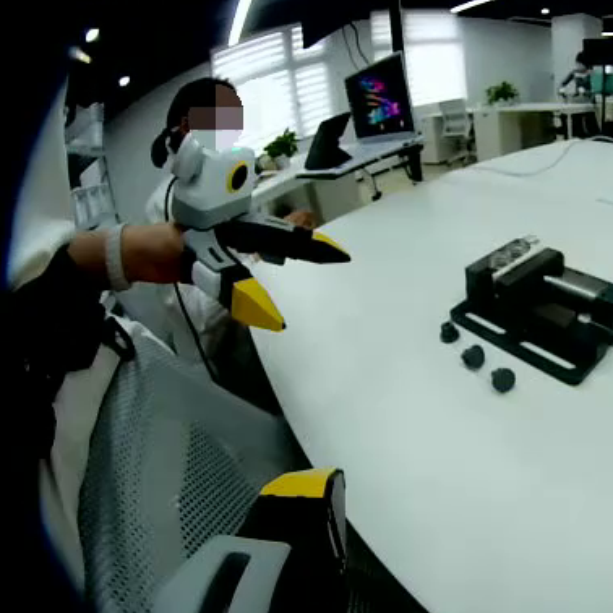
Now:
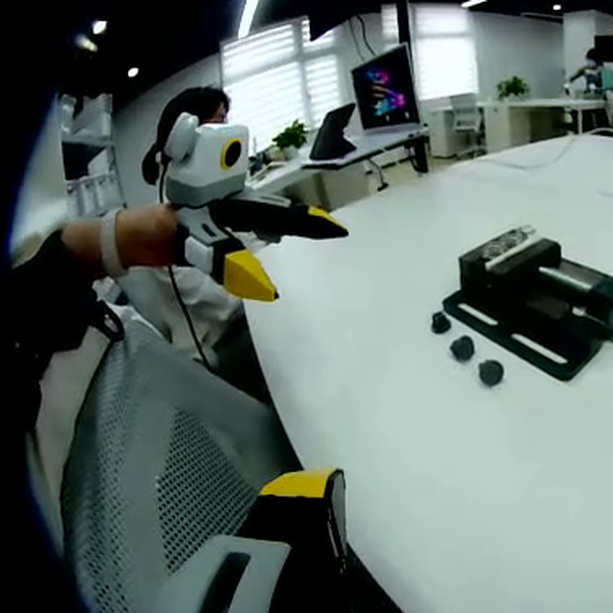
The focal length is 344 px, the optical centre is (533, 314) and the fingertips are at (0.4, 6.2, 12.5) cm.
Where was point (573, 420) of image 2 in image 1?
[579, 424]
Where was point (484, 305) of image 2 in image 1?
[491, 314]
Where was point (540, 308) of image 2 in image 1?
[547, 316]
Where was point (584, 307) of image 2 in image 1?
[589, 314]
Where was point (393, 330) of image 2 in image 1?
[401, 341]
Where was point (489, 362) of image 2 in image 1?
[500, 370]
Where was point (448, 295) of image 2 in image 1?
[455, 305]
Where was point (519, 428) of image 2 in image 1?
[527, 434]
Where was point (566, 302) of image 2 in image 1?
[572, 310]
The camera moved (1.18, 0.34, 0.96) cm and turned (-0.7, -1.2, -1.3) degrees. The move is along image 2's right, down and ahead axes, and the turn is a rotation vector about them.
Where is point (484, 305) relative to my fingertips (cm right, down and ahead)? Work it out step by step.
Same point in image 1: (491, 314)
Lens distortion: small
With the camera's turn undone = (491, 314) rotated by (0.7, 1.2, 1.3) degrees = (498, 309)
Parallax in x = 498 − 484 = 14 px
Pixels from centre = 498 − 533 = -35 px
Depth = (focal length × move right − pixels from centre × move ahead) / parallax = (344 × 1.18 − (-35) × 0.96) / 14 = (405.92 − (-33.6)) / 14 = 439.52 / 14 = 31.4 cm
Right of the camera = (x − centre x) × depth / focal length = (484 − 533) × 31.4 / 344 = -4.5 cm
Down from the camera = (y − centre y) × depth / focal length = (305 − 314) × 31.4 / 344 = -0.8 cm
Offset = (right, down, depth) − fingertips = (-4.5, -0.8, 31.4) − (0.4, 6.2, 12.5) = (-4.9, -7.0, 18.9) cm
Between the fingers? no
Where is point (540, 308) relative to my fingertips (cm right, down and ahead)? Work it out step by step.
Same point in image 1: (547, 316)
Lens distortion: small
With the camera's turn undone = (547, 316) rotated by (0.7, 1.2, 1.3) degrees = (554, 312)
Parallax in x = 554 − 540 = 14 px
Pixels from centre = 554 − 533 = 21 px
Depth = (focal length × move right − pixels from centre × move ahead) / parallax = (344 × 1.18 − 21 × 0.96) / 14 = (405.92 − 20.16) / 14 = 385.76 / 14 = 27.6 cm
Right of the camera = (x − centre x) × depth / focal length = (540 − 533) × 27.6 / 344 = 0.6 cm
Down from the camera = (y − centre y) × depth / focal length = (308 − 314) × 27.6 / 344 = -0.5 cm
Offset = (right, down, depth) − fingertips = (0.6, -0.5, 27.6) − (0.4, 6.2, 12.5) = (0.2, -6.7, 15.1) cm
Between the fingers? no
